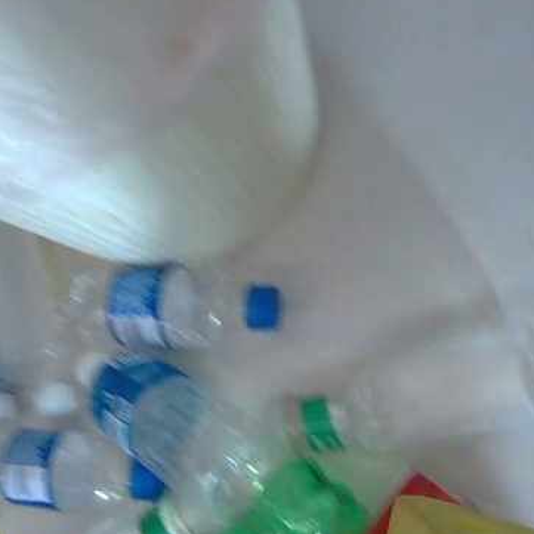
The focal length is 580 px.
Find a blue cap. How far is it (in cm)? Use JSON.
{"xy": [265, 302], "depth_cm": 37.5}
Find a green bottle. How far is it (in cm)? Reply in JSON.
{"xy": [308, 519], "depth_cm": 32.9}
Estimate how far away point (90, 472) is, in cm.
39.4
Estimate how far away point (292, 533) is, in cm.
32.8
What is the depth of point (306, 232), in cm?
41.0
